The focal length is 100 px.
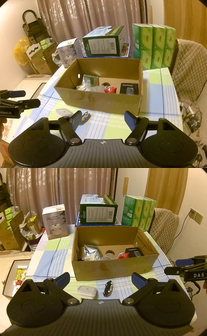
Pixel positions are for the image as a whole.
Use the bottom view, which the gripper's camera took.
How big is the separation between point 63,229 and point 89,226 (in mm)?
201

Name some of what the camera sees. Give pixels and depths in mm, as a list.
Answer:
- quilt-covered chair (164, 228): 775 mm
- open cardboard box (114, 270): 348 mm
- white lidded container (87, 291): 294 mm
- silver pouch (90, 250): 450 mm
- black FLYCO box (134, 252): 457 mm
- dark green carton (98, 209): 476 mm

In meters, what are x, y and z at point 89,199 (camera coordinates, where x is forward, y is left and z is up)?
(0.515, 0.071, 0.302)

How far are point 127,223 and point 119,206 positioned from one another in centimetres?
71.0

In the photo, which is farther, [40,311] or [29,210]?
[29,210]

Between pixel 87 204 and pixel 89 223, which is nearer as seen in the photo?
pixel 87 204

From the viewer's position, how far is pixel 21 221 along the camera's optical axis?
2.857 ft

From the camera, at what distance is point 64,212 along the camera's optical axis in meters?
0.474

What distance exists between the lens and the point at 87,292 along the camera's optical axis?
11.28 inches

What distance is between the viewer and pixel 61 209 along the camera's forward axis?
47.0 centimetres

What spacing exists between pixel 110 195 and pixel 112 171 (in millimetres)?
399

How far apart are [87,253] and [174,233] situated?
3.155 ft

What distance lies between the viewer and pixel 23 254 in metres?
0.773

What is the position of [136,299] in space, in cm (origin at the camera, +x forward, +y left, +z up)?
(6.0, -2.5, -3.6)

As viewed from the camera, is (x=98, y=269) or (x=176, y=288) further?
(x=98, y=269)

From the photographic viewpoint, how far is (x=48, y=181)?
3.248ft

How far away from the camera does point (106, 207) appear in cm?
47.2

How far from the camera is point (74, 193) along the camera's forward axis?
4.023 feet
